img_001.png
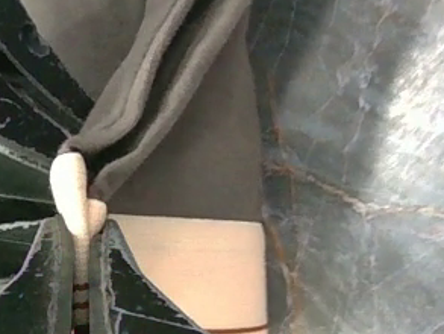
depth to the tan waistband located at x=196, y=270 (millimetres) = 177
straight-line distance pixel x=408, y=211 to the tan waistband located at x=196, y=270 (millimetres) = 55
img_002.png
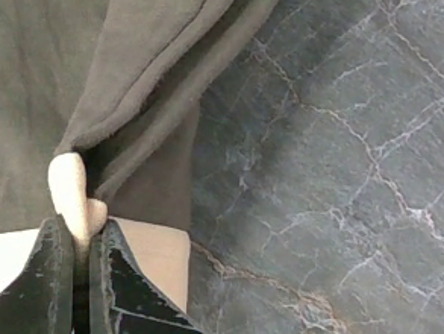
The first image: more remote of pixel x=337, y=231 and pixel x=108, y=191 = pixel x=337, y=231
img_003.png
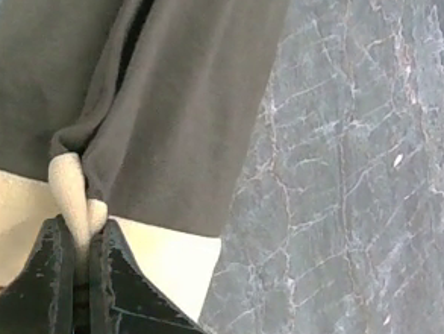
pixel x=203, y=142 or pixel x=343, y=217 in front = pixel x=203, y=142
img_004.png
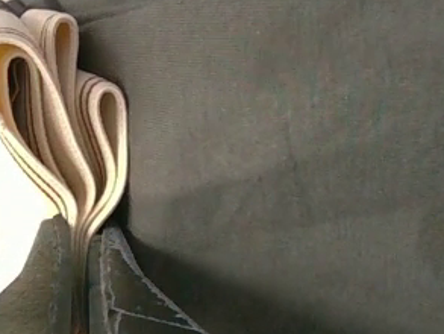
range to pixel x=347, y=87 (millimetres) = 117
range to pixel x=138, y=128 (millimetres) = 143
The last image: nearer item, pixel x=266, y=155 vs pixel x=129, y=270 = pixel x=129, y=270
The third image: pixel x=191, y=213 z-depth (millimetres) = 186
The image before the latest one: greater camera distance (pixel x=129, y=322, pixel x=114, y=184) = pixel x=114, y=184
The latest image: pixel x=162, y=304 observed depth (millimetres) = 95
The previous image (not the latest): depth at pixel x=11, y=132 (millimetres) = 153
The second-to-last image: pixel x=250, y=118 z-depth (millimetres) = 206
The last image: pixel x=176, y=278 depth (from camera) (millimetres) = 143
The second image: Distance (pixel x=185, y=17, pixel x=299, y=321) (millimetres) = 95
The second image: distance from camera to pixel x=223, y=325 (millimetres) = 204
